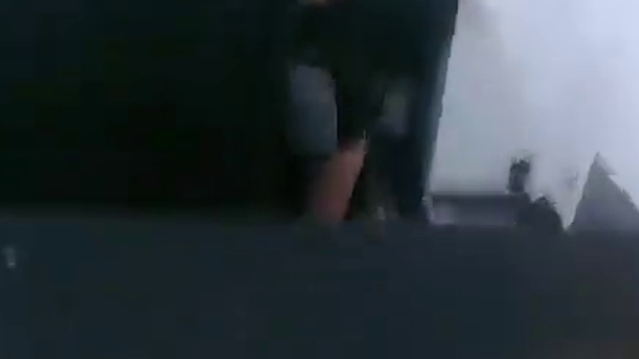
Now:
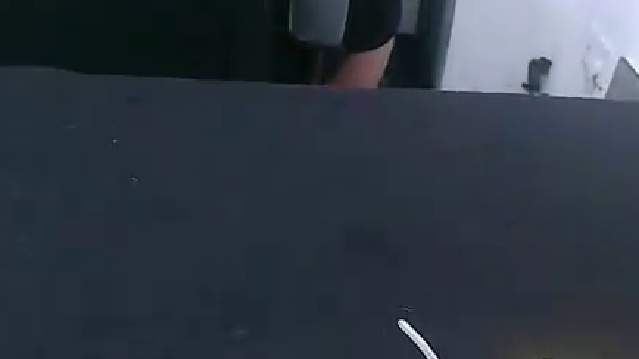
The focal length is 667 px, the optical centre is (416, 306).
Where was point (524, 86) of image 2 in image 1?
[507, 187]
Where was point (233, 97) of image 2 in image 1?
[246, 235]
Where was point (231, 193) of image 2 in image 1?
[247, 324]
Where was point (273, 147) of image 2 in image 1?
[281, 280]
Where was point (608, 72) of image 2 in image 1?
[584, 174]
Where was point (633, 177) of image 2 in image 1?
[595, 300]
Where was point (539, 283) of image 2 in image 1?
out of view
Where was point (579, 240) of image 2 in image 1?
out of view
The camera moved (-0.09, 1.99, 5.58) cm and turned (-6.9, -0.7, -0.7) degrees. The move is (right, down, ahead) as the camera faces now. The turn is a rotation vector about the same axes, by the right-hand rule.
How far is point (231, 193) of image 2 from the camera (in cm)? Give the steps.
In image 1: (247, 324)
Lens distortion: small
Corrected for the turn = (247, 324) rotated by (6.9, 0.7, 0.7) degrees = (255, 242)
Disparity in y = 242 − 193 = 49 px
Pixels from centre = 242 − 306 = -64 px
Depth = (focal length × move down − pixels from centre × move ahead) / disparity = (667 × 1.99 − (-64) × 5.58) / 49 = (1327.33 − (-357.12)) / 49 = 1684.45 / 49 = 34.4 cm
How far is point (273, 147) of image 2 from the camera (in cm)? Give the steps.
In image 1: (281, 280)
Lens distortion: small
Corrected for the turn = (281, 280) rotated by (6.9, 0.7, 0.7) degrees = (289, 197)
Disparity in y = 197 − 147 = 50 px
Pixels from centre = 197 − 306 = -109 px
Depth = (focal length × move down − pixels from centre × move ahead) / disparity = (667 × 1.99 − (-109) × 5.58) / 50 = (1327.33 − (-608.22)) / 50 = 1935.55 / 50 = 38.7 cm
